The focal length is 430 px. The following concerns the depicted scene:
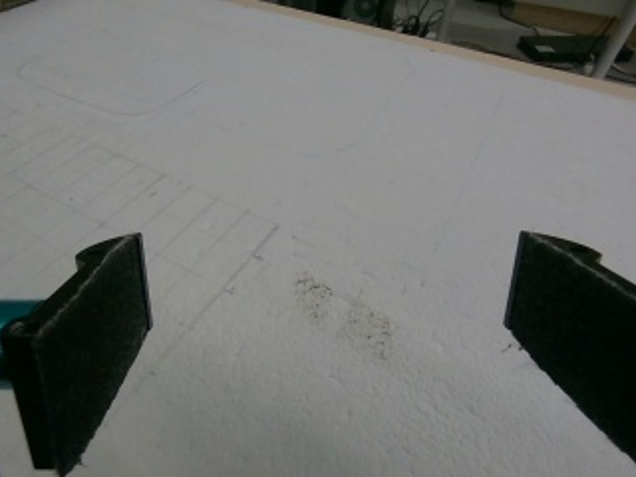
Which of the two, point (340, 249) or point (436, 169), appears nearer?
point (340, 249)

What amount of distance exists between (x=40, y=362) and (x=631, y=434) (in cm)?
8.9

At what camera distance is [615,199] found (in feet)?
0.856

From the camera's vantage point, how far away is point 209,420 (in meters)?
0.153

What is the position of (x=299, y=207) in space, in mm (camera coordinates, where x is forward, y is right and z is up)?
(235, -11, 17)

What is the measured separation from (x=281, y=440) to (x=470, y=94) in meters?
0.290

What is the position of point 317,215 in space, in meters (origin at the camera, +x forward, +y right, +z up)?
(0.232, -0.001, 0.012)

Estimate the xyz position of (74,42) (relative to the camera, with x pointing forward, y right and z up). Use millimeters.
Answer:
(364, -216, 174)

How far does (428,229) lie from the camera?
232mm

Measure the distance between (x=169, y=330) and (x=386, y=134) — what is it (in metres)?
0.191

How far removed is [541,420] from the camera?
0.166 metres

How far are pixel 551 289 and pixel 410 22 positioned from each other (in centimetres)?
224.2

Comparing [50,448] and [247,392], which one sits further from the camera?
[247,392]

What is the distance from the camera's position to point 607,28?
6.615 ft

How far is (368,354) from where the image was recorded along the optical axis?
17.8cm

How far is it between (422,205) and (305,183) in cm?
6.7

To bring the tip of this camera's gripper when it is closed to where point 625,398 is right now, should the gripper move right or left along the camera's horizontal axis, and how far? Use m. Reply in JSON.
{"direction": "right", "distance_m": 0.049}

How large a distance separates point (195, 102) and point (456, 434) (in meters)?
0.262

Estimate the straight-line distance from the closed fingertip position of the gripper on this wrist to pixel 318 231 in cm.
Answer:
11.2

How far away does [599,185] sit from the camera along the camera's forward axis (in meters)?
0.269

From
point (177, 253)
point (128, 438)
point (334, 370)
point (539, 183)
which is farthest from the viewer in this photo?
point (539, 183)

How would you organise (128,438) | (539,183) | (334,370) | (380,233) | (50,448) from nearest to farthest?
(50,448), (128,438), (334,370), (380,233), (539,183)

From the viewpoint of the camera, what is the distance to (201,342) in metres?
0.174

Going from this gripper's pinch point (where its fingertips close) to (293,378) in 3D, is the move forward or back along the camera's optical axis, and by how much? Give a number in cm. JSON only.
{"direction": "forward", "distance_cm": 5.5}

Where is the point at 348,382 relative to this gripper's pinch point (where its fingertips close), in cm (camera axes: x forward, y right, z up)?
(5.6, 1.2, -4.9)

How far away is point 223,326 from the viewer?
18.1cm

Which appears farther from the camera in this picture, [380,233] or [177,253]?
[380,233]
